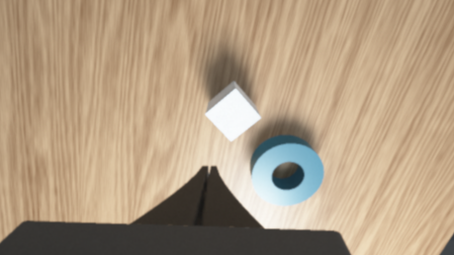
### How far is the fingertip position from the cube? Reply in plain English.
That's about 84 mm.

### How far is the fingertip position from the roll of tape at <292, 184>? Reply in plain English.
That's about 151 mm.

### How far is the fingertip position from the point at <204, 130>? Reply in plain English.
That's about 119 mm.

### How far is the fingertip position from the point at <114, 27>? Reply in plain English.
That's about 159 mm.

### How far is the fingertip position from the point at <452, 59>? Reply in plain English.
That's about 247 mm.

